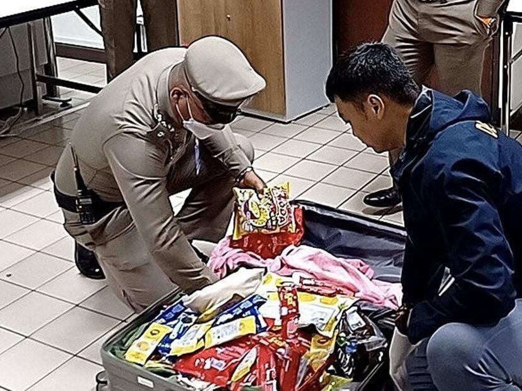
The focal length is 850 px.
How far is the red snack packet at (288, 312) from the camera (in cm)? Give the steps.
Opposite edges: (287, 285), (291, 340)
Real size: about 14.0 cm
Apparent size = sqrt((291 - 287)^2 + (340 - 285)^2) = 55 px
Depth = focal length * real size / apparent size = 850 * 14.0 / 55 = 216.4 cm
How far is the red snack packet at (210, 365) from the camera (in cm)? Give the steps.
Opposite edges: (175, 369), (256, 344)
Real size: about 20.5 cm
Apparent size = sqrt((256 - 175)^2 + (369 - 344)^2) = 85 px
Depth = focal length * real size / apparent size = 850 * 20.5 / 85 = 205.0 cm
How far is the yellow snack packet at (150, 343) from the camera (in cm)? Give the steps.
Opposite edges: (161, 324), (130, 362)
Real size: about 12.3 cm
Apparent size = sqrt((161 - 130)^2 + (362 - 324)^2) = 49 px
Depth = focal length * real size / apparent size = 850 * 12.3 / 49 = 213.4 cm
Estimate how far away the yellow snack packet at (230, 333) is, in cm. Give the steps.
Opposite edges: (204, 339), (256, 323)
Real size: about 13.5 cm
Apparent size = sqrt((256 - 204)^2 + (339 - 323)^2) = 54 px
Depth = focal length * real size / apparent size = 850 * 13.5 / 54 = 212.5 cm
